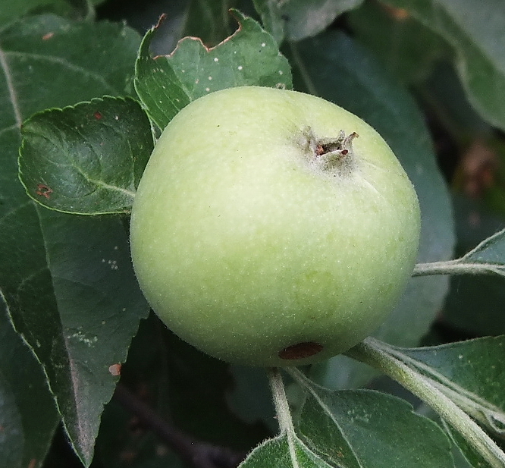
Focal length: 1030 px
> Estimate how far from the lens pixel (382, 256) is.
197mm
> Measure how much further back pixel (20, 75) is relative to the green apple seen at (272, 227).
78mm
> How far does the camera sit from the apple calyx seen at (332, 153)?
197mm
